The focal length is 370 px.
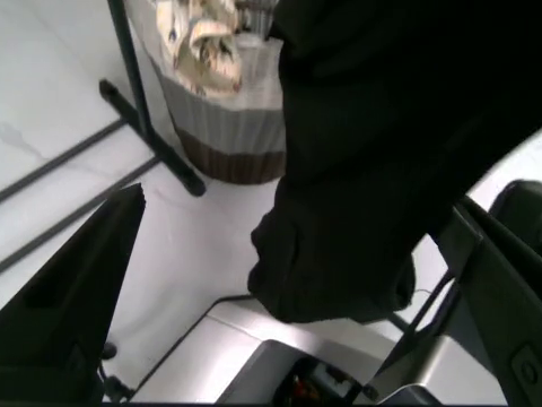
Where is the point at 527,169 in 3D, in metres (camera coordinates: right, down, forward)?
(0.752, -0.101, 1.100)

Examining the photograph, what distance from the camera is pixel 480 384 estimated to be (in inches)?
12.42

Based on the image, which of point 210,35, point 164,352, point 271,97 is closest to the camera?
point 210,35

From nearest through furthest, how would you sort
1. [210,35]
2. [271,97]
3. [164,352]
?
[210,35] < [271,97] < [164,352]

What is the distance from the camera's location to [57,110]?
35.70 inches

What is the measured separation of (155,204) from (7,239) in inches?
12.52

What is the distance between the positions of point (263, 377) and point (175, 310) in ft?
1.018

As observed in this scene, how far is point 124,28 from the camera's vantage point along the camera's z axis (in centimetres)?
60.5

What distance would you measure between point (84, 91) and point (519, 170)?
124.3 centimetres

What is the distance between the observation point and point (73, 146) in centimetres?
87.4

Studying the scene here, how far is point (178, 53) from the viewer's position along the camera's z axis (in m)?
0.455

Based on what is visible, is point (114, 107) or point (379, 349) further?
point (114, 107)

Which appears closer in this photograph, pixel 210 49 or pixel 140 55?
pixel 210 49

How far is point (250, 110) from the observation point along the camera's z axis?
62.9 centimetres

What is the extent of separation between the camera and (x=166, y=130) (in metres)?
0.929

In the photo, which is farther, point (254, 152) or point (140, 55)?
point (140, 55)

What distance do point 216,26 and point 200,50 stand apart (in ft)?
0.122

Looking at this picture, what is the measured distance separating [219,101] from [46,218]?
1.636 ft

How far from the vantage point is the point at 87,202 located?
815mm

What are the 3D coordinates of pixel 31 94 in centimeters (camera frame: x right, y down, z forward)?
(-62.0, -28.2, 91.3)

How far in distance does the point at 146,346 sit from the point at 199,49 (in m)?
0.578

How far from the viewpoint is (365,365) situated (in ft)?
1.794

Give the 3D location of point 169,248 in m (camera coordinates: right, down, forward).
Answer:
(-0.229, 0.102, 0.817)
